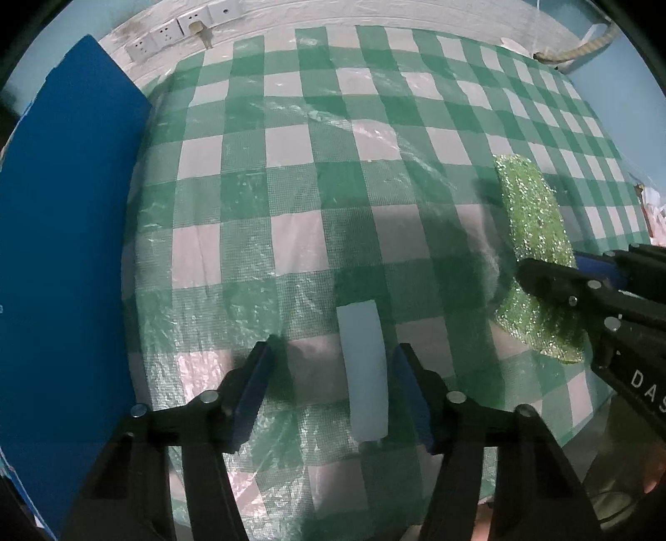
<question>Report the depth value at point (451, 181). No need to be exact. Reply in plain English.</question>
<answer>Point (451, 181) is at a depth of 15 cm.</answer>
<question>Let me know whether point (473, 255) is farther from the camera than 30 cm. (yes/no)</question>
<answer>no</answer>
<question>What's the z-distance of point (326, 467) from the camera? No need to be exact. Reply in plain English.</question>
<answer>The photo places point (326, 467) at a depth of 11 cm.</answer>
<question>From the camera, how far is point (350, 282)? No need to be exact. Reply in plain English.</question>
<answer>Measured from the camera, point (350, 282) is 14 cm away.</answer>
